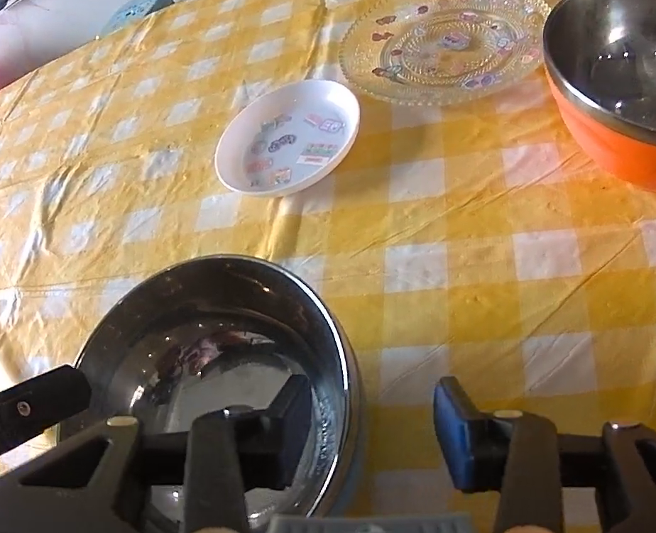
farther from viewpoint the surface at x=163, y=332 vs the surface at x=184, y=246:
The surface at x=184, y=246.
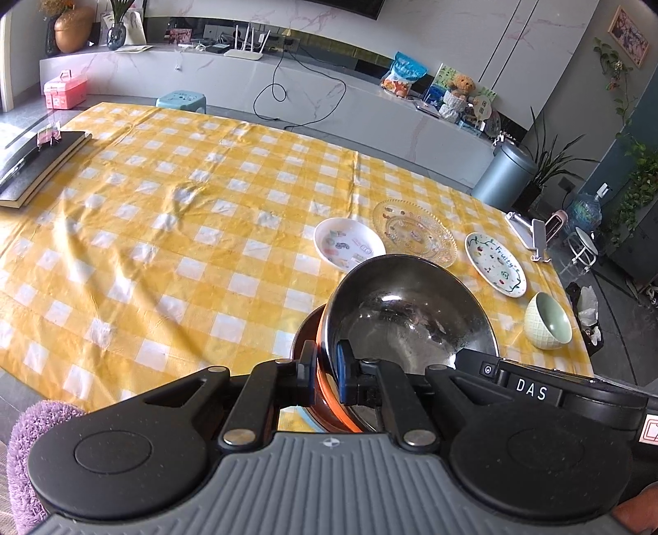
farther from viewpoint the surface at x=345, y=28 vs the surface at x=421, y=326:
The surface at x=345, y=28.
